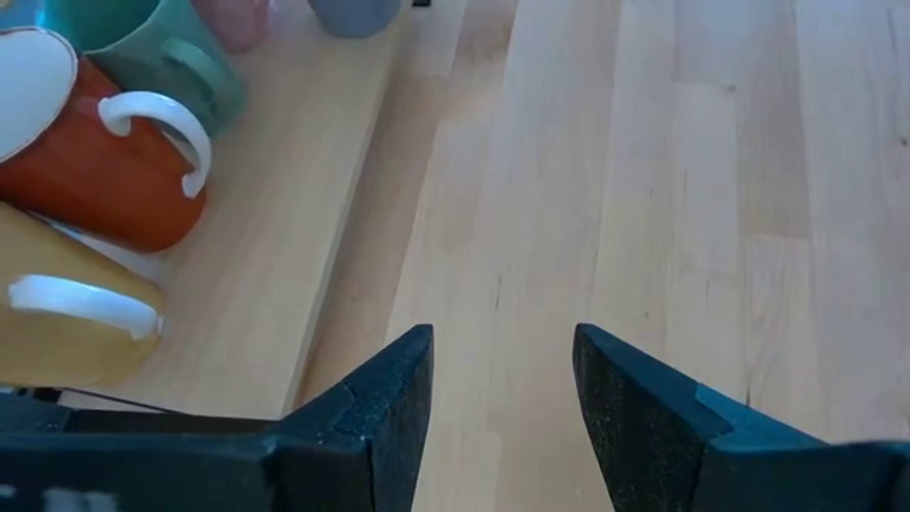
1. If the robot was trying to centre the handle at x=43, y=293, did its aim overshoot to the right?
Yes
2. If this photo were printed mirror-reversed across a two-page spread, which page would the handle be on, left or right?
Right
